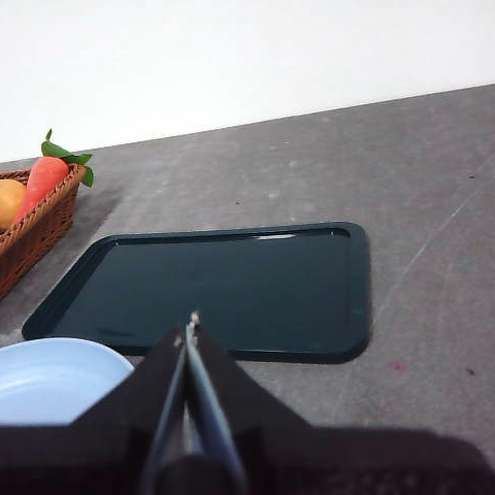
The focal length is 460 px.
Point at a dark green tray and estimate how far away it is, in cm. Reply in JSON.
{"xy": [279, 293], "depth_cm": 35.3}
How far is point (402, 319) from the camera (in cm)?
30.5
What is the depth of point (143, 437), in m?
0.070
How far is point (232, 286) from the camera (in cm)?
37.5
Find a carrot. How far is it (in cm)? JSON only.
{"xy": [48, 172], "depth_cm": 51.3}
